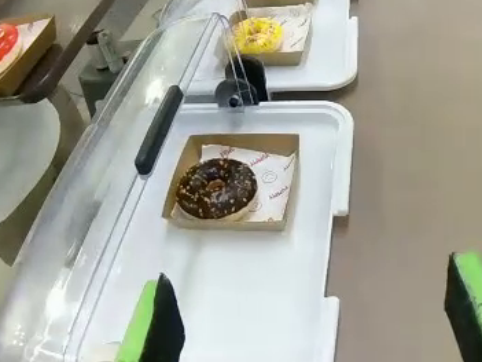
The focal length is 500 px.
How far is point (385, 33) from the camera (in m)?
0.78
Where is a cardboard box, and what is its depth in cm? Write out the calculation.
Location: (278, 145)
Edge pixels: (170, 182), (297, 182)
Apparent size = 297 - 170 = 127 px
Real size ~ 14.8 cm
Distance from the camera = focal length * real size / apparent size = 500 * 14.8 / 127 = 58.3 cm
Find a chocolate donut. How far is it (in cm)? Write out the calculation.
Location: (217, 187)
Edge pixels: (177, 189), (256, 189)
Apparent size = 256 - 177 = 79 px
Real size ~ 9.0 cm
Distance from the camera = focal length * real size / apparent size = 500 * 9.0 / 79 = 57.0 cm
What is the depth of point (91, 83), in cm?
169.7
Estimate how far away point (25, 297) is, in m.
0.32
